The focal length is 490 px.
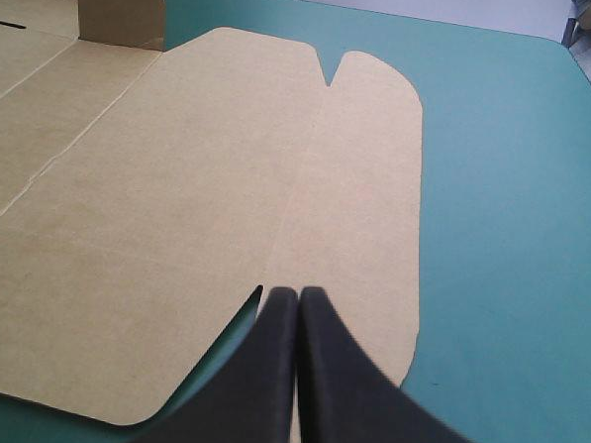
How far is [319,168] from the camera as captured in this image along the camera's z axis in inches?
16.50

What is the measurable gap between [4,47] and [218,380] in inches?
20.95

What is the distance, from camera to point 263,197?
0.383m

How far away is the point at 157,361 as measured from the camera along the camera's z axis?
27.1 centimetres

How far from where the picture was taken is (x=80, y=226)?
1.090 feet

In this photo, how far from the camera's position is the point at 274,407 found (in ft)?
0.235

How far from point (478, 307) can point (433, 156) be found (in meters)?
0.168

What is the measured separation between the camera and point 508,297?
34.1 centimetres

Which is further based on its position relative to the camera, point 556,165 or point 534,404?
point 556,165

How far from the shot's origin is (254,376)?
81mm

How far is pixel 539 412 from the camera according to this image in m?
0.283

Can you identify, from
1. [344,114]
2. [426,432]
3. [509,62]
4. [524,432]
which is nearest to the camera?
[426,432]

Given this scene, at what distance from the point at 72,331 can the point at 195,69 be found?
1.057 ft

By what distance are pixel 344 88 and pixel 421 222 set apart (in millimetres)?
203

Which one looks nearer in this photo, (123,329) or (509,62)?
(123,329)

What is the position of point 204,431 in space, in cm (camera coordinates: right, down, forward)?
(-1.2, 2.7, 6.5)

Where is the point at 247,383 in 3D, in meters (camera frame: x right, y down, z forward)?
(-0.007, 0.025, 0.079)

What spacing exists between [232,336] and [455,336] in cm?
14.0

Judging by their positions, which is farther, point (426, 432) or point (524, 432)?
point (524, 432)

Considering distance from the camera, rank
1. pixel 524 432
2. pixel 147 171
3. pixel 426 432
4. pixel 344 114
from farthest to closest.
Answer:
pixel 344 114
pixel 147 171
pixel 524 432
pixel 426 432

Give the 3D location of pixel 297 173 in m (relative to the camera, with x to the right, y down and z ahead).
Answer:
(0.002, -0.040, 0.411)

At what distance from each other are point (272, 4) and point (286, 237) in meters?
0.439

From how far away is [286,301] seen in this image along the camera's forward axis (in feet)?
0.360
